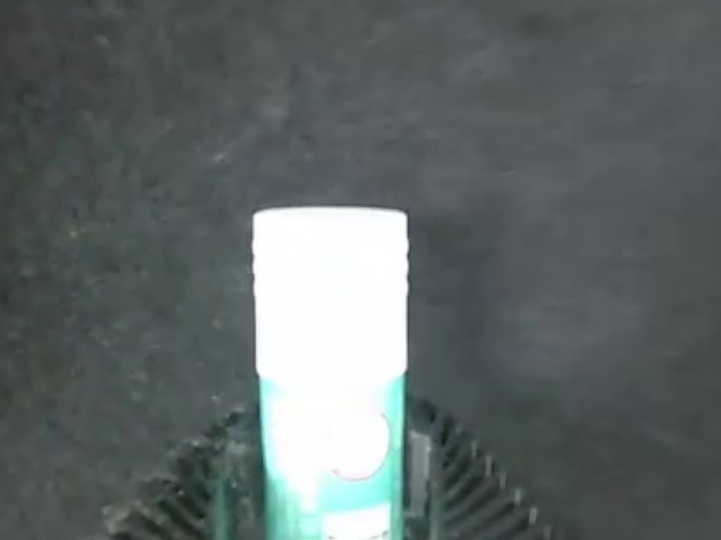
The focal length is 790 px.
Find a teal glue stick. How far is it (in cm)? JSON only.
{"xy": [331, 263], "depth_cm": 11.7}
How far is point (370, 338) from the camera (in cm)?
11.9
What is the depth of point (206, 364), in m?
0.154
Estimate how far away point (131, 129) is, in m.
0.141
